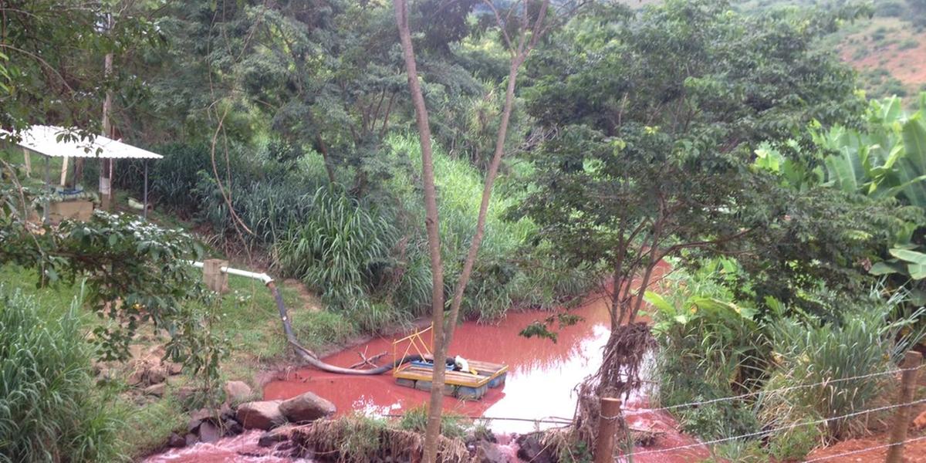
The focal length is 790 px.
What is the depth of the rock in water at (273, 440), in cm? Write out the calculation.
Endpoints: (258, 444), (286, 434)
True size ≈ 28.9 cm
Apparent size = √((286 − 258)² + (444 − 434)²) = 30 px
Depth = focal length × true size / apparent size = 790 × 28.9 / 30 = 761.0 cm
